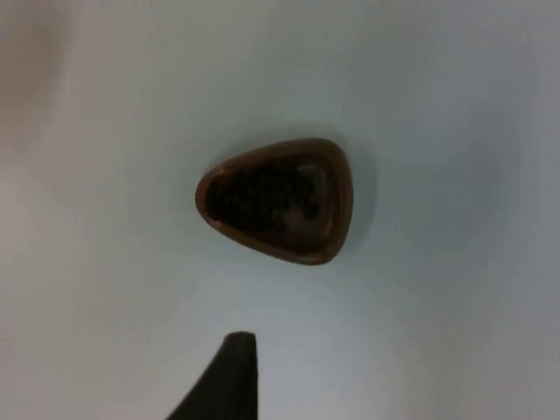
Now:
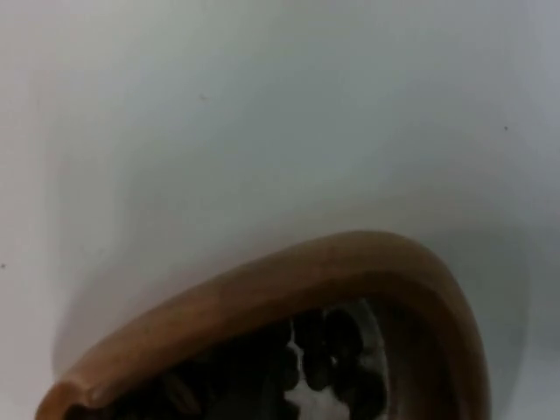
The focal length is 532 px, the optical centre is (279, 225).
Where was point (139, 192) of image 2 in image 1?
[255, 114]
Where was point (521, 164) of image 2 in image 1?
[384, 126]
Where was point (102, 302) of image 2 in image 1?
[232, 150]
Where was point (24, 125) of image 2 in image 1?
[224, 86]
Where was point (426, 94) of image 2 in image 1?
[355, 98]
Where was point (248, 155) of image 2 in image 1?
[293, 108]
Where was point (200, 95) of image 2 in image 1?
[282, 86]
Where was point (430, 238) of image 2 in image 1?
[350, 147]
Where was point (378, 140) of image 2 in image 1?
[337, 110]
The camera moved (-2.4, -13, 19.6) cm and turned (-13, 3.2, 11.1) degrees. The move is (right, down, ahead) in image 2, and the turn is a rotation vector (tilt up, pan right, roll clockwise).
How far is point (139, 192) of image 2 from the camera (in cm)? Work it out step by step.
In image 1: (255, 114)
Lens distortion: small
Corrected for the turn = (255, 114) rotated by (13, -3.2, -11.1) degrees = (187, -10)
Disparity in y = -10 - 192 = -202 px
Pixels from centre = -10 - 225 = -235 px
Depth = (focal length × move down - pixels from centre × move ahead) / disparity = (532 × (-13) - (-235) × 19.6) / (-202) = (-6916 - (-4606)) / (-202) = -2310 / (-202) = 11.4 cm
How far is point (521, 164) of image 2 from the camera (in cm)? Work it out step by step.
In image 1: (384, 126)
Lens distortion: small
Corrected for the turn = (384, 126) rotated by (13, -3.2, -11.1) degrees = (326, -22)
Disparity in x = 326 - 521 = -195 px
Pixels from centre = 326 - 279 = 47 px
Depth = (focal length × move right - pixels from centre × move ahead) / disparity = (532 × (-2.4) - 47 × 19.6) / (-195) = (-1276.8 - 921.2) / (-195) = -2198 / (-195) = 11.3 cm
